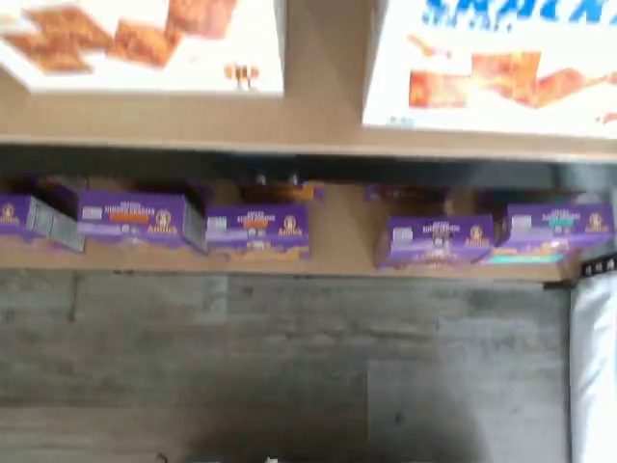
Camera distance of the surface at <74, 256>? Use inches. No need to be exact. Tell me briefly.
Its depth is about 38 in.

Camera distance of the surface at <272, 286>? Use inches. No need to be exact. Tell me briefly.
Its depth is about 41 in.

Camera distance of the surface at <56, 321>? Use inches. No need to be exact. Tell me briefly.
Its depth is about 41 in.

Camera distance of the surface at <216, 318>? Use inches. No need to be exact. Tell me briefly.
Its depth is about 40 in.

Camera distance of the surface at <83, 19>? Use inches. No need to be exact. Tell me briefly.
Its depth is about 10 in.

